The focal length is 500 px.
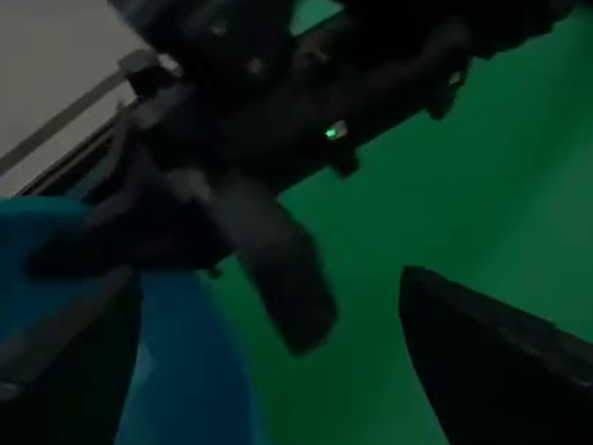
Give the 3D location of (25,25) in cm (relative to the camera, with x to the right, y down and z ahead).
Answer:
(-118.7, -86.5, 200.2)

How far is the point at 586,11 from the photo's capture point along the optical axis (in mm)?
627

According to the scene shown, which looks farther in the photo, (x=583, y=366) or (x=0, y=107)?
(x=0, y=107)

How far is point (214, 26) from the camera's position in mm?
152

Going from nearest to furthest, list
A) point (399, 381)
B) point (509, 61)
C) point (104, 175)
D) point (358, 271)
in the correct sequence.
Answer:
1. point (104, 175)
2. point (399, 381)
3. point (358, 271)
4. point (509, 61)

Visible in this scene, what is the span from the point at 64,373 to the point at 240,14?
125mm

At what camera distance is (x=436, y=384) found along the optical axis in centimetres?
9.6

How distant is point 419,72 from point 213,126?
0.091 metres

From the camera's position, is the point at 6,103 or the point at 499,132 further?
the point at 6,103

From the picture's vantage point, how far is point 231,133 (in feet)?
0.606

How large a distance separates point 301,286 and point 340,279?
250 millimetres

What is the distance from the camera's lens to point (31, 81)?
1778mm

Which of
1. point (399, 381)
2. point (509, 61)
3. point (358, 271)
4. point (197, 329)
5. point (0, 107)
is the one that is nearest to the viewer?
point (197, 329)

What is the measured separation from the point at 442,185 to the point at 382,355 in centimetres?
17.2

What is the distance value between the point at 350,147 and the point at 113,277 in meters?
0.140

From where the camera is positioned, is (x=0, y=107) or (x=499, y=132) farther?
(x=0, y=107)

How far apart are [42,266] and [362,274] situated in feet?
0.844

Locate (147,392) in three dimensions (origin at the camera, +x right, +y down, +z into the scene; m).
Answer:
(-0.075, 0.085, 0.242)

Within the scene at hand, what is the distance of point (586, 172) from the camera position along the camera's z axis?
471mm

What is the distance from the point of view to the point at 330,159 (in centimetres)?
21.3

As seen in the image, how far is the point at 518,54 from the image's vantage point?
0.573 meters

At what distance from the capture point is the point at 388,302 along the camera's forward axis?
0.387 m

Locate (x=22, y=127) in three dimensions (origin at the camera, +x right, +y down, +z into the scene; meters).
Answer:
(-0.968, -0.334, 1.628)
